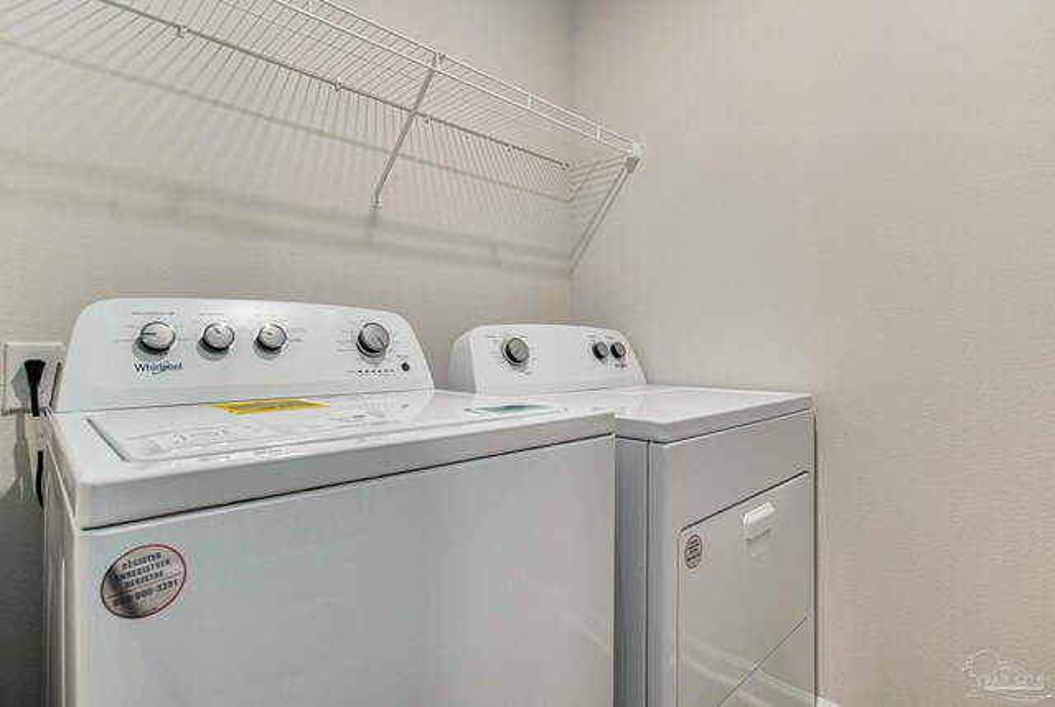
[request] what is distance of the dryer lid seen at column 681, row 409 to the camera
Use centimetres. No need to be exact.
[reply] 122 cm.
[request] Can you estimate how far the shelf rod seen at column 406, row 129 is from the washer lid seen at column 286, row 445? Use centimetres. No need to be exact.
[reply] 96 cm.
[request] What is the depth value of the power cord seen at column 35, row 407? Use centimetres. No need to be exact.
[reply] 110 cm.
[request] Looking at this photo, what's the depth of the control panel seen at column 233, row 353? Use centimetres. No need to be exact.
[reply] 112 cm.
[request] The shelf rod seen at column 406, row 129 is how far from the camera? Use centimetres. No need to be exact.
[reply] 149 cm.
[request] Tell me the distance between the power cord seen at column 35, row 407 and the yellow sticker seen at column 267, row 406. Use centimetres. No need to be exact.
[reply] 41 cm.
[request] Could you estimate how far the washer lid seen at column 286, row 445 is from the camera? Use centimetres. No need to be exact.
[reply] 73 cm.
[request] How far off is the yellow sticker seen at column 267, row 406 from whoever took this picture? Use centimetres. No need to be exact.
[reply] 103 cm.
